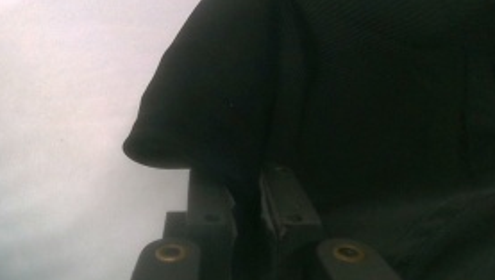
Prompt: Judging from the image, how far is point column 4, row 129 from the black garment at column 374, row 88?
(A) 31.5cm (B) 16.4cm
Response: (B) 16.4cm

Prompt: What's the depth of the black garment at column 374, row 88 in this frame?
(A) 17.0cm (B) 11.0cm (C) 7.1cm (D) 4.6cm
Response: (A) 17.0cm

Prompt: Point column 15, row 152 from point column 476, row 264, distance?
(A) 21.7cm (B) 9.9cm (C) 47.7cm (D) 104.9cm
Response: (A) 21.7cm

